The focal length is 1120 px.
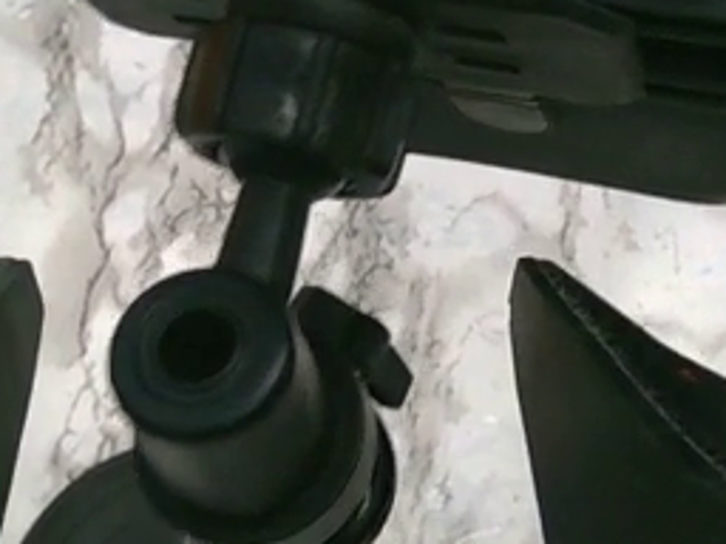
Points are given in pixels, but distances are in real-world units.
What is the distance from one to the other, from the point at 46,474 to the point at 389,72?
0.263 meters

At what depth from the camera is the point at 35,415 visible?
35.4cm

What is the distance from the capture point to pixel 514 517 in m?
0.369

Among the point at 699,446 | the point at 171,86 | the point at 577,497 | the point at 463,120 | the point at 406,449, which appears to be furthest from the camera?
the point at 171,86

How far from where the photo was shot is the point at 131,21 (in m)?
0.138

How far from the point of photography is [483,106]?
0.159m

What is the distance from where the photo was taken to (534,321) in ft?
0.438

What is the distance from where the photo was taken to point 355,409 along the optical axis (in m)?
0.130

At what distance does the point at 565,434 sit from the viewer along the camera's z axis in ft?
0.387

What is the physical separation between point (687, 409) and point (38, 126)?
0.328 meters

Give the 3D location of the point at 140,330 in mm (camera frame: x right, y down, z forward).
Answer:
(-22, 6, 110)

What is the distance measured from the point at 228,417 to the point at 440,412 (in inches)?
10.85

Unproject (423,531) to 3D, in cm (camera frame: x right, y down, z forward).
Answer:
(1.9, 8.1, 36.4)

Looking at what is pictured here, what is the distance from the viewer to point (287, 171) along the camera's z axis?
0.120 meters

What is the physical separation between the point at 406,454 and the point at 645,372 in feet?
0.891

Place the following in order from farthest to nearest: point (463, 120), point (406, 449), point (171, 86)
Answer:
point (171, 86), point (406, 449), point (463, 120)

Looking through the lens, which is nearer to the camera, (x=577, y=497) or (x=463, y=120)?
(x=577, y=497)

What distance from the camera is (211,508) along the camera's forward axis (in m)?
0.119

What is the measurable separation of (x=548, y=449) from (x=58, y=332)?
264mm

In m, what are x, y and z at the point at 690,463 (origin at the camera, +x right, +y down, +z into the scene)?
(0.024, 0.014, 0.084)

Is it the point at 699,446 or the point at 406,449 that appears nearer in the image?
the point at 699,446

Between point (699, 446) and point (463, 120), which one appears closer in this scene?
point (699, 446)

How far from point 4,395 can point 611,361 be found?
0.072m
